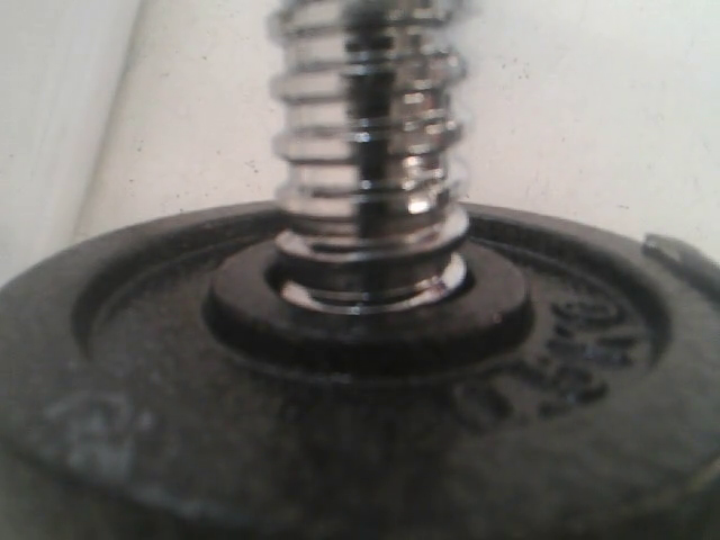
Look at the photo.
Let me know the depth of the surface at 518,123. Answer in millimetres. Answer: About 169 mm from the camera.
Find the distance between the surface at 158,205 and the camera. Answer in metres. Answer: I'd estimate 0.160 m.
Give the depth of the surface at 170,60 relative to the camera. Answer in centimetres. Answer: It's about 15.6 cm away.
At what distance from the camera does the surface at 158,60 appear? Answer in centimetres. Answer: It's about 15.5 cm away.
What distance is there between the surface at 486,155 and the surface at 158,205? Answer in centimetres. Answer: Estimated: 9.8 cm.
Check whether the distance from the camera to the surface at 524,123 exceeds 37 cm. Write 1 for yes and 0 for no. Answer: 0
